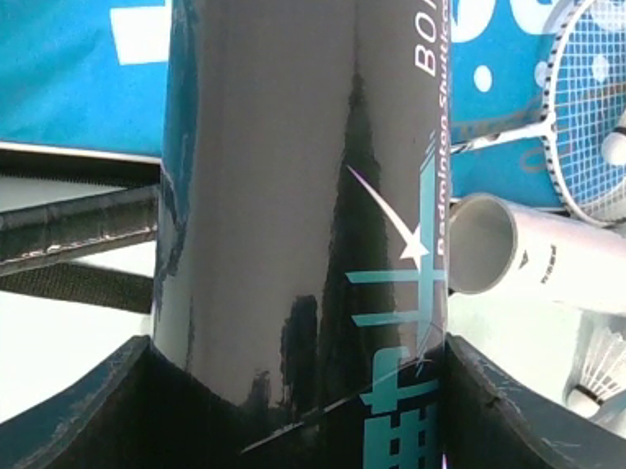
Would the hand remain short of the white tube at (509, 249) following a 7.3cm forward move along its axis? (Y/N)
Y.
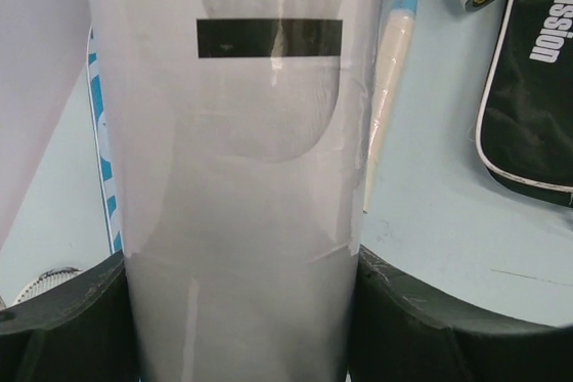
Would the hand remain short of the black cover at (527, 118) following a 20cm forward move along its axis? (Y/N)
N.
